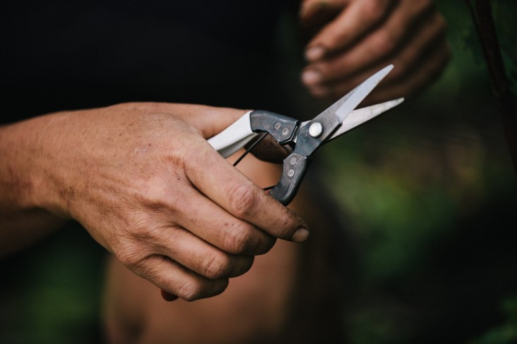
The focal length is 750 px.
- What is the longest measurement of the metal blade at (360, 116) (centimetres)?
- 6.4 cm.
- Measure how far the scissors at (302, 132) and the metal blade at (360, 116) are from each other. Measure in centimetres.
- 3.6 cm.
